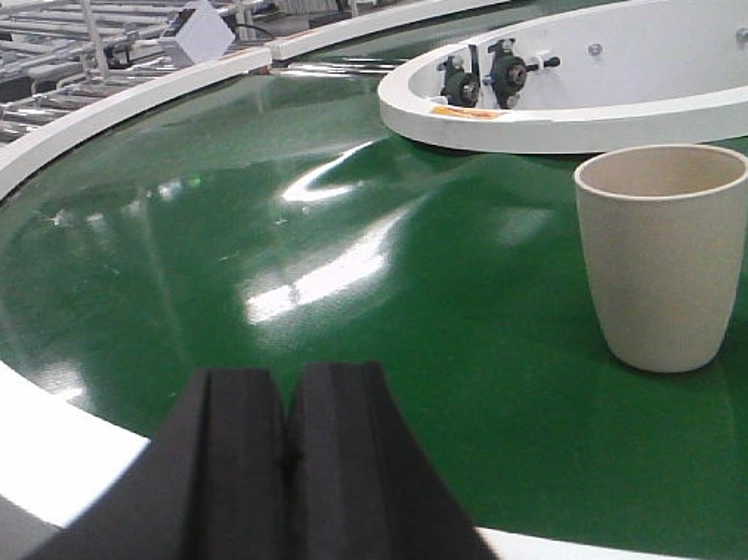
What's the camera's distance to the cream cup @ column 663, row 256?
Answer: Roughly 33.9 centimeters.
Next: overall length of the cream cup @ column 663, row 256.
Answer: I'd put the cream cup @ column 663, row 256 at 11.8 centimeters.
